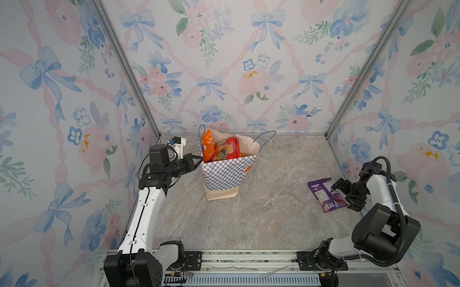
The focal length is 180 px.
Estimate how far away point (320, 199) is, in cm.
91.8
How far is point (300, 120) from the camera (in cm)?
119.6
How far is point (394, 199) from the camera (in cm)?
47.7
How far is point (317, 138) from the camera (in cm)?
121.9
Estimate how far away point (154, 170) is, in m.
0.59
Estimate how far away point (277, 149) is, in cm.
115.6
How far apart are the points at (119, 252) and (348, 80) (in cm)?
121.5
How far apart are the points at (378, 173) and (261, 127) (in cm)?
75.0
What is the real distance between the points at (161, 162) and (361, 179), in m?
0.71
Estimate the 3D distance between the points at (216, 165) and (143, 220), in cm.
37.1
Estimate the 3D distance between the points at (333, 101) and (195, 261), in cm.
112.4
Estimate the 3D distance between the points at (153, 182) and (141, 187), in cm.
3.4
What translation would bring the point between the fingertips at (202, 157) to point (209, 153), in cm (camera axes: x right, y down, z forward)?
2.5, -2.0, 5.0
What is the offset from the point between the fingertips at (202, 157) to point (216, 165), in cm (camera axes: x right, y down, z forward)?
6.0, 3.3, 0.3
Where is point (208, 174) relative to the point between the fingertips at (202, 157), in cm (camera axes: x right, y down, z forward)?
2.3, 7.0, 0.2
